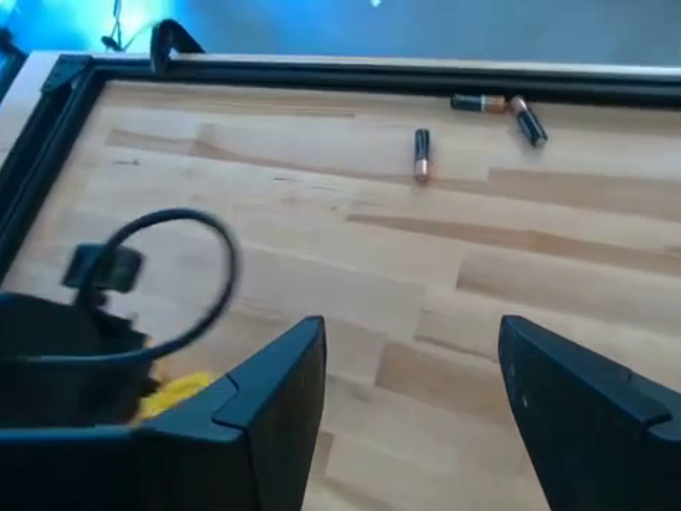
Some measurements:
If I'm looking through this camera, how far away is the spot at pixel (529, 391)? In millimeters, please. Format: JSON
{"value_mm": 87}
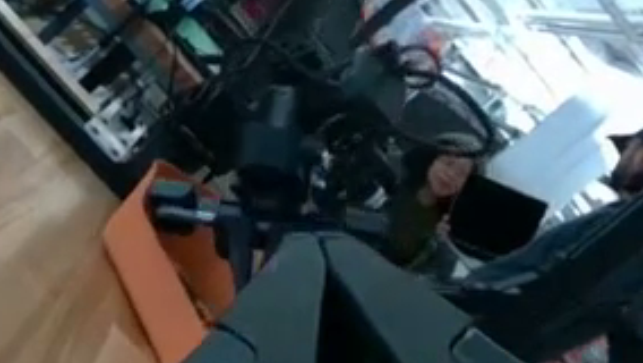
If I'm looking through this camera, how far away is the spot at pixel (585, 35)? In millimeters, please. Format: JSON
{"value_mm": 4437}
